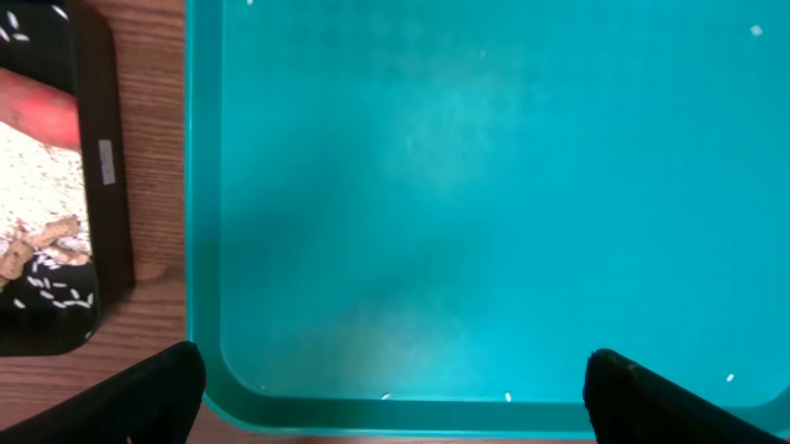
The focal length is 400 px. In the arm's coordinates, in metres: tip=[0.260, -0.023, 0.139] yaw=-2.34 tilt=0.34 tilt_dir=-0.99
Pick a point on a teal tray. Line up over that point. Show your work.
Teal tray: pixel (489, 178)
Going straight down, the gripper lands at: (375, 249)
Gap right in the picture ≈ 0.067 m
Gap up in the picture ≈ 0.043 m
Picture right, in the arm's axes = (cos(yaw), sin(yaw)) = (cos(-2.34), sin(-2.34)) = (-0.696, -0.718)
Picture up, in the arm's axes = (-sin(yaw), cos(yaw)) = (0.718, -0.696)
Move = gap right × picture right + gap up × picture up = 0.067 × (-0.696, -0.718) + 0.043 × (0.718, -0.696) = (-0.016, -0.078) m
New position = tip + move = (0.260, -0.023) + (-0.016, -0.078) = (0.244, -0.101) m
Length of the move = √((-0.016)² + (-0.078)²) = 0.080 m
Lined up already (within 0.02 m)? 0.080 ≥ 0.02, so no
